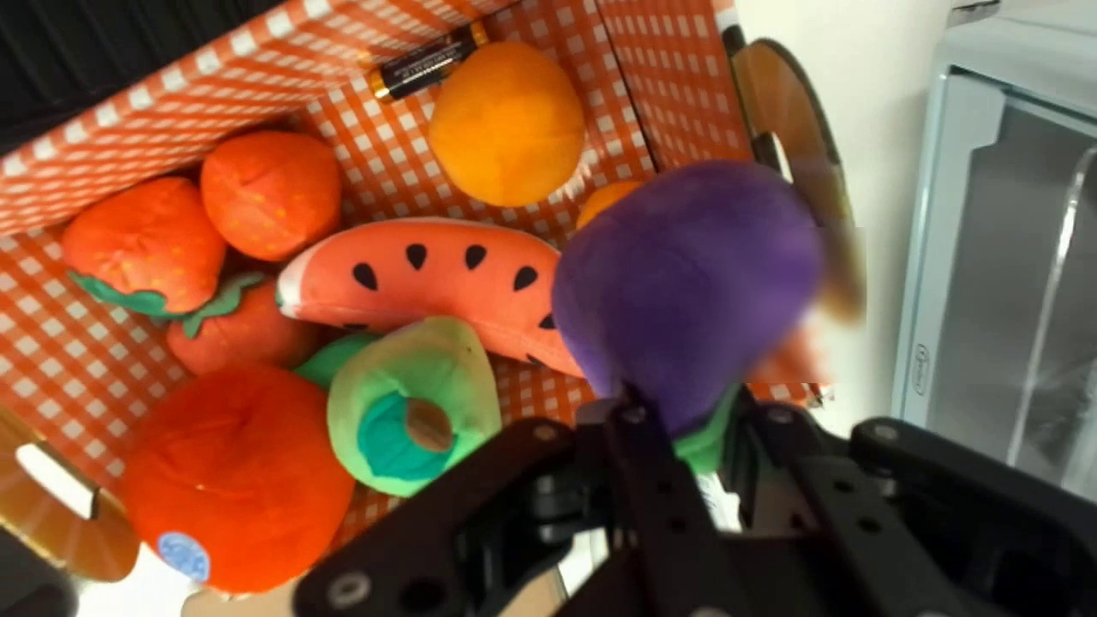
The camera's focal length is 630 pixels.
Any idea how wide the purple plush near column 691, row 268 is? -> 6.5 centimeters
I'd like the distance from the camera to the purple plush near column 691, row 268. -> 13.2 centimeters
